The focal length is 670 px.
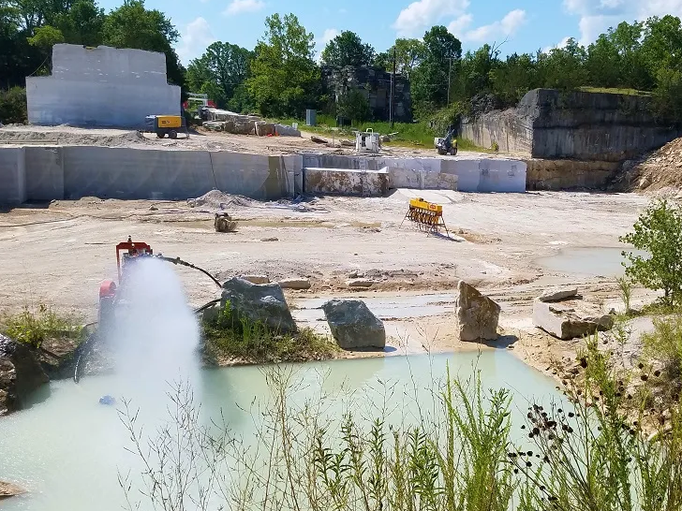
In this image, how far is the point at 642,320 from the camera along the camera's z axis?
8.75 metres

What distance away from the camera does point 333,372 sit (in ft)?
27.2

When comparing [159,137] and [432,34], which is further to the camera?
[432,34]

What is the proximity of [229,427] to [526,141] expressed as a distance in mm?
27288

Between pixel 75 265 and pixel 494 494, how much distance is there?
10751 millimetres

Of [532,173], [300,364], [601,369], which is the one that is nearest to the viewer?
[601,369]

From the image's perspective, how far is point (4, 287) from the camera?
10787 millimetres

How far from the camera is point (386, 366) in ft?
28.0

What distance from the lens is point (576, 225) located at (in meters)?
20.9

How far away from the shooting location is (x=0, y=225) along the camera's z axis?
15848 mm

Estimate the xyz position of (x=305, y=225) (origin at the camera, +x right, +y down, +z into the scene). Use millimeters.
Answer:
(-948, -822, 17989)

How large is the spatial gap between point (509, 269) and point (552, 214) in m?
8.90

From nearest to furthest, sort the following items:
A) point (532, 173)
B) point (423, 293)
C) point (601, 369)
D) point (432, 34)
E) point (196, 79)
point (601, 369) → point (423, 293) → point (532, 173) → point (432, 34) → point (196, 79)

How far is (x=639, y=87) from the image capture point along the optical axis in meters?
34.6

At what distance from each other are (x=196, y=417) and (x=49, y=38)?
1558 inches

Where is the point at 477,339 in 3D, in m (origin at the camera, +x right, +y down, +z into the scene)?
(1.91, 1.17, 9.43)

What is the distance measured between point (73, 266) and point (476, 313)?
7.44 meters

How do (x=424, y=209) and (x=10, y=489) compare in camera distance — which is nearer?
(x=10, y=489)

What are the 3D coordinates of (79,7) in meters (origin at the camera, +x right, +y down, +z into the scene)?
(-18.74, -17.73, 47.20)

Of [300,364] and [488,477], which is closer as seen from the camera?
[488,477]

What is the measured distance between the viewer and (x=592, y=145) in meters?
31.4

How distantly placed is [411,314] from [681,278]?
3.84 meters

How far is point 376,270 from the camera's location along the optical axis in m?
13.1
